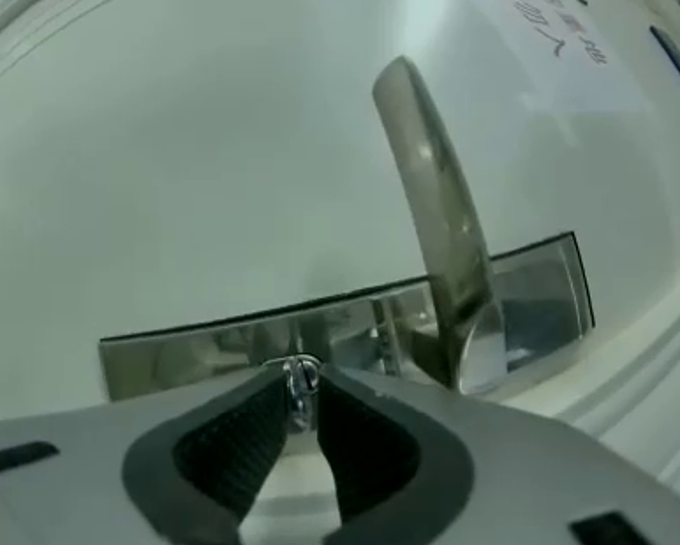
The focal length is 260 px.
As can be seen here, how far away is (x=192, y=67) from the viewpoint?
15.9 cm

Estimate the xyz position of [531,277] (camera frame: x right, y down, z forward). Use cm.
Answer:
(12.2, 0.6, 15.5)

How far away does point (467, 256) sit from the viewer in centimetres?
8.5

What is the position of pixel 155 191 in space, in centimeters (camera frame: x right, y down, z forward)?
(-12.4, -5.3, 14.9)

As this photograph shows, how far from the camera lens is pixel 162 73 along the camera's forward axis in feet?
0.514

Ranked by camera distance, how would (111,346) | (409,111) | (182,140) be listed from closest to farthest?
(409,111) < (111,346) < (182,140)

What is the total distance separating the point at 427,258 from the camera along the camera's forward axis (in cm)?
9.6

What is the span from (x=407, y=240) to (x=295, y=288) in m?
0.072

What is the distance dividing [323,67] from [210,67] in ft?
0.304

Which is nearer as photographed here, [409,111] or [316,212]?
[409,111]

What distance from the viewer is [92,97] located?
0.495 ft

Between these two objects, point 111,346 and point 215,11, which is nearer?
point 111,346

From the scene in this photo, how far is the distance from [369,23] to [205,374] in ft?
0.954

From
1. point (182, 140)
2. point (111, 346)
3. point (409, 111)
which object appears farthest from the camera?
point (182, 140)

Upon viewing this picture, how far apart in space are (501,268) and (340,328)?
10.4 cm

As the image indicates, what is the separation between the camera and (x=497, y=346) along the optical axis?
0.282 feet

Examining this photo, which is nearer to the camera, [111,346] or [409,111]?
[409,111]

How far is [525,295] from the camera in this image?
0.153 m

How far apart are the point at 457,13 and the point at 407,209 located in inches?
8.76

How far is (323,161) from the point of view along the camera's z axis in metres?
0.158

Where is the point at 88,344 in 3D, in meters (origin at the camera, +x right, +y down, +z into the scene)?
(-0.169, 0.056, 0.135)

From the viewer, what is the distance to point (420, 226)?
96 mm

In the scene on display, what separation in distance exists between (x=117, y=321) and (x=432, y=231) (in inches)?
7.45
